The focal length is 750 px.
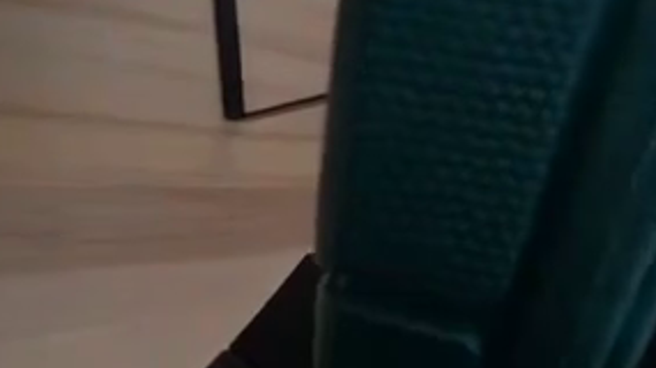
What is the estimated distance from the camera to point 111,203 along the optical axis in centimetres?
25.9

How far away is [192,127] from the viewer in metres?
0.293

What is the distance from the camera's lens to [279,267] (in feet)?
1.053

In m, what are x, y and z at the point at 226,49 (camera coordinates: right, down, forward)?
(-0.043, -0.056, 0.310)

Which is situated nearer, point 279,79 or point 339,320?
point 339,320

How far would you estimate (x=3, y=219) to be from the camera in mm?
229

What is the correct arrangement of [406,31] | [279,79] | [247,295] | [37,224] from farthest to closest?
[279,79]
[247,295]
[37,224]
[406,31]

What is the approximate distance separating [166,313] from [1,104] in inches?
3.72

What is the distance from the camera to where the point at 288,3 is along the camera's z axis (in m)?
0.345

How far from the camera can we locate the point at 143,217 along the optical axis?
0.269m

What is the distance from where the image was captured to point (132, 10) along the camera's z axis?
0.276 m

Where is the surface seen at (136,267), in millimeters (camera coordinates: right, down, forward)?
(-69, 30, 265)

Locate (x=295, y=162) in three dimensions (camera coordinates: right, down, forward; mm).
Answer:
(-15, -10, 337)

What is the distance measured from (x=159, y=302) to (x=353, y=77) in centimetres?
23.3

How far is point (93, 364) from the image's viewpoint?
0.247 metres

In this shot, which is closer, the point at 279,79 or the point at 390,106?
the point at 390,106

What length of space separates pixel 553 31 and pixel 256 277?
27.1 centimetres

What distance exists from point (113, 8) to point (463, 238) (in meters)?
0.243

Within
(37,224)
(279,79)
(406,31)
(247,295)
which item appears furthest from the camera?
(279,79)

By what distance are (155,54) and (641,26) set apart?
0.254 m

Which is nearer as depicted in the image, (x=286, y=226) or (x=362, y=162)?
(x=362, y=162)

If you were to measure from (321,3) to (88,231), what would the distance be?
0.564 feet

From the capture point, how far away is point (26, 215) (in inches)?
9.23
